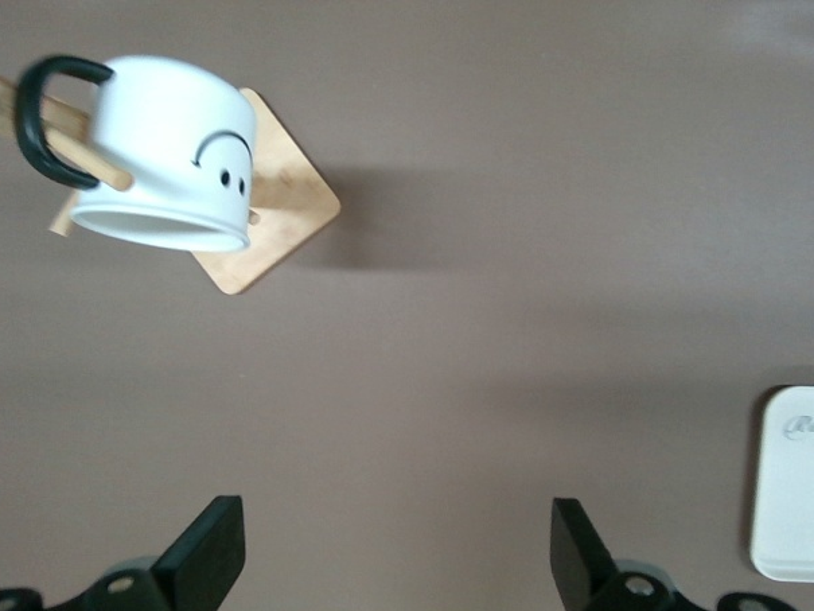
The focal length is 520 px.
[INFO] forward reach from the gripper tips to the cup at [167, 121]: 12.5cm
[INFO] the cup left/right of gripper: Left
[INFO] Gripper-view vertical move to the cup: Up
